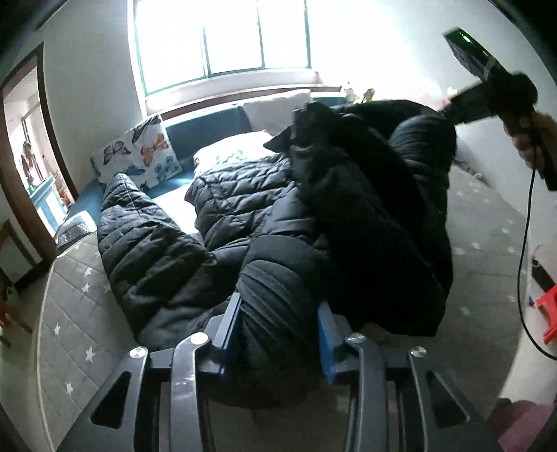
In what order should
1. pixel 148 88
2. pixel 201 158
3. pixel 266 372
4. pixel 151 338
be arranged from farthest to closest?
pixel 148 88 → pixel 201 158 → pixel 151 338 → pixel 266 372

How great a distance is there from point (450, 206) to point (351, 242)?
0.317m

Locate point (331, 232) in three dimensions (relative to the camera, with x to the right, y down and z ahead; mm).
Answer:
(33, -5, 130)

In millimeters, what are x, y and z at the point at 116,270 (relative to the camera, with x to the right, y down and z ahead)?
(-172, 32, 177)

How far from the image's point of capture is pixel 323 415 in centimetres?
12.6

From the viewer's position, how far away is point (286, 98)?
1.385m

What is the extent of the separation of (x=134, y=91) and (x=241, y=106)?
0.872 m

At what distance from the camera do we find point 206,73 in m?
1.650

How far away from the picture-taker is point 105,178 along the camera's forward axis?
1.073 m

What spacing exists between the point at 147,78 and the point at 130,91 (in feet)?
2.349

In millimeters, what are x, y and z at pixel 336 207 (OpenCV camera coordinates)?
(35, -20, 126)

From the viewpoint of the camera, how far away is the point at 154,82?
1.477 meters

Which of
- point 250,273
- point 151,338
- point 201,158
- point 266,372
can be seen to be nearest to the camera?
point 266,372

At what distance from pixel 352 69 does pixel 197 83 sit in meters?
1.565

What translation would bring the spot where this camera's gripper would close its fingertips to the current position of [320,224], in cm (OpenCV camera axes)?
(2.6, -4.5, 0.2)

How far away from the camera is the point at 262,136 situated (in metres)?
1.286

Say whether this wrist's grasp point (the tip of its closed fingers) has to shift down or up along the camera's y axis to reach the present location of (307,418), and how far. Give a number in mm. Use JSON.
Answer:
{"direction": "down", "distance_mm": 109}

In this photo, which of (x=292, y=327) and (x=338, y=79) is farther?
(x=338, y=79)

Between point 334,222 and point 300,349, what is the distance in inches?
3.02

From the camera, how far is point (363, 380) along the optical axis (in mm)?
53

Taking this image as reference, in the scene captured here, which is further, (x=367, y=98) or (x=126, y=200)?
(x=367, y=98)

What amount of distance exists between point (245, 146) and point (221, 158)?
0.558 feet

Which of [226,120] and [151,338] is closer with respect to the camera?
[151,338]

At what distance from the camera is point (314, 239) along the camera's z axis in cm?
12.7

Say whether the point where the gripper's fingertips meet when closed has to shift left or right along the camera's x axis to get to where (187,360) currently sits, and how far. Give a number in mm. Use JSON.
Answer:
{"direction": "left", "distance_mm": 31}

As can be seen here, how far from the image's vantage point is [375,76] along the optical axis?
138.9 cm

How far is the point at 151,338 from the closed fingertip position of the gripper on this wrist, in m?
0.121
